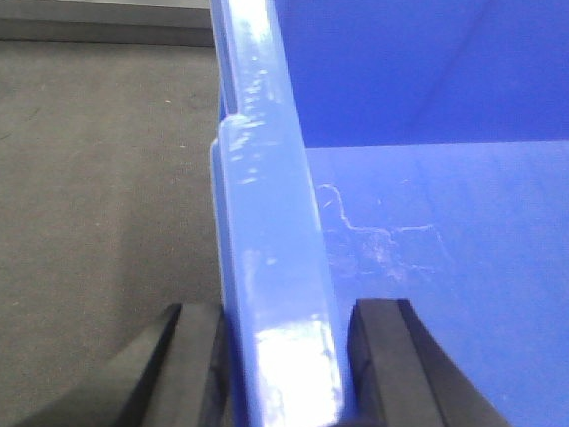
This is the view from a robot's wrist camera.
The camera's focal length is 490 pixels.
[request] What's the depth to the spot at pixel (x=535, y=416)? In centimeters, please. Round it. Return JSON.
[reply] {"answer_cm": 28}
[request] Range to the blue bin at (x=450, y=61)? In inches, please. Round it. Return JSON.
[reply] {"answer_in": 11}
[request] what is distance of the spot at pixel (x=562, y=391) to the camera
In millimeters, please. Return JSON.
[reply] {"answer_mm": 286}
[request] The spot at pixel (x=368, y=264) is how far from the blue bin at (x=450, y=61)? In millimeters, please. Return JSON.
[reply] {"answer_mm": 129}
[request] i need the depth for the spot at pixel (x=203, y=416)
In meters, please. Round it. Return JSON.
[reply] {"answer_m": 0.08}
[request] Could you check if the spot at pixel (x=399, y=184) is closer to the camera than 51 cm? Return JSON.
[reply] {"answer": true}
